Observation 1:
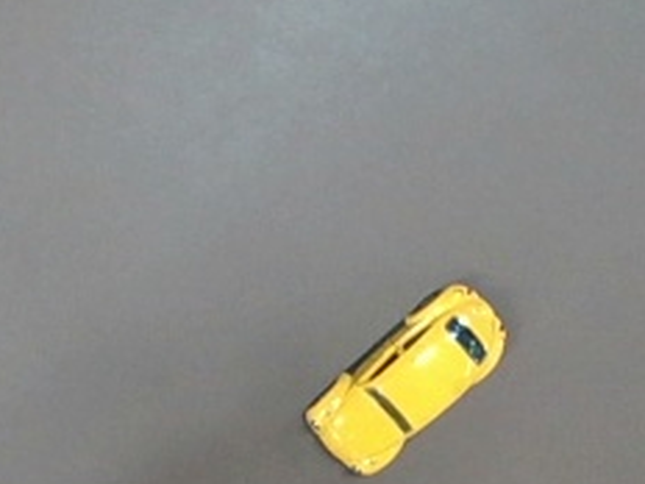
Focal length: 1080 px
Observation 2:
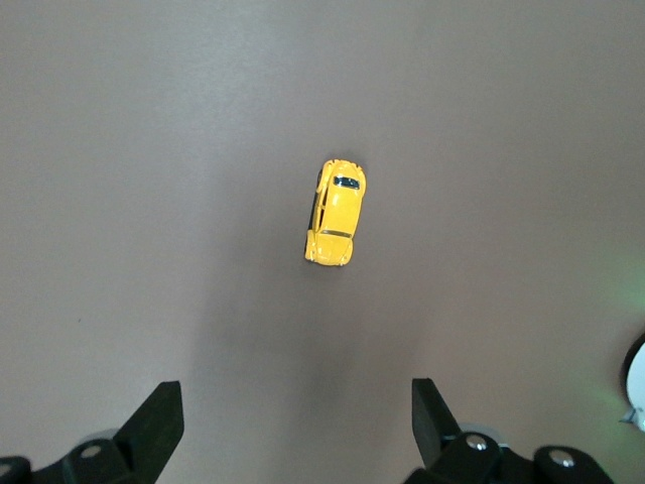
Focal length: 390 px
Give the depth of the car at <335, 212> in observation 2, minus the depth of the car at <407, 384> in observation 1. -14.4cm
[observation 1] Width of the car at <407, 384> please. approx. 4.6cm
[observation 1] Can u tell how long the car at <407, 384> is approx. 10.9cm
